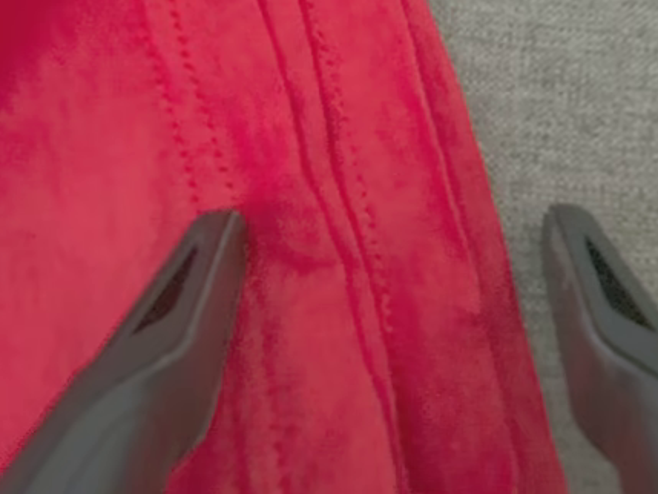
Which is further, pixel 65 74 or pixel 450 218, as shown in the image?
pixel 65 74

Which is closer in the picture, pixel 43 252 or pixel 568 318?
pixel 568 318

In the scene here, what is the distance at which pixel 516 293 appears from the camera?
106 millimetres

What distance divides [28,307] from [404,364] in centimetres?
5.9

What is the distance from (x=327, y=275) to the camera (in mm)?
109

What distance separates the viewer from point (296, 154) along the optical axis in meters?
0.115

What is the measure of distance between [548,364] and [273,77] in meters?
0.060

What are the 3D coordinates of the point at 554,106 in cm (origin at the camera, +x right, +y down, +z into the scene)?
(3.4, -2.1, 10.9)

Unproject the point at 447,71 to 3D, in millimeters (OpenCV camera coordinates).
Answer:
(18, -28, 115)

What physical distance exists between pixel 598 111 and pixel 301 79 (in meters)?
0.046

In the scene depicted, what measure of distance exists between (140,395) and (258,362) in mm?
26

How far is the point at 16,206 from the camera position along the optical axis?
0.415 feet

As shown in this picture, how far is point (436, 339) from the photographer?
0.103 meters

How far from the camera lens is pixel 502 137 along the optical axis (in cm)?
11.0

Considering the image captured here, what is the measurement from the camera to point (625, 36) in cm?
11.0

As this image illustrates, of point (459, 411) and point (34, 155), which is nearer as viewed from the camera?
point (459, 411)

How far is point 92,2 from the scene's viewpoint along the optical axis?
5.08 inches

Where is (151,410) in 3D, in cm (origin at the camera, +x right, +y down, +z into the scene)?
(-1.8, 1.7, 8.1)

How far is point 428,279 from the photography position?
106 millimetres

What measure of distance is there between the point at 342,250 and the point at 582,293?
0.117ft
